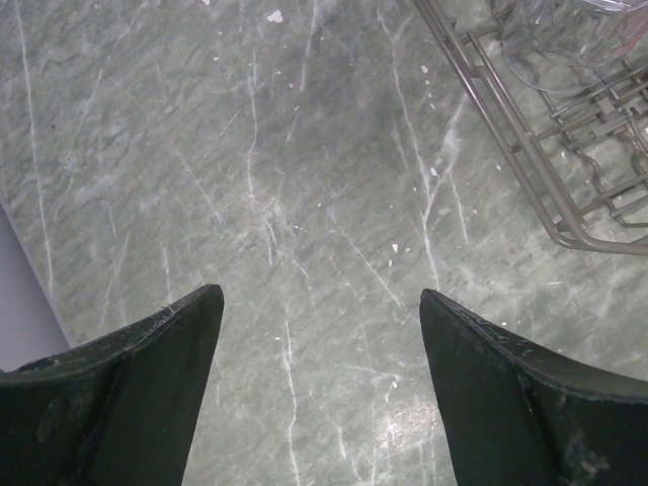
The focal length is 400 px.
(1) From the camera, how far is point column 441, row 291 in centimetres?
Solution: 31.4 centimeters
(2) From the camera, how far is point column 28, row 165 in centimetres?
Solution: 38.7 centimeters
(3) From the camera, how far is point column 36, row 398 in centimetres?
Solution: 5.5 centimeters
(4) From the camera, how far is point column 115, row 453 in centimetres?
Solution: 7.7 centimeters
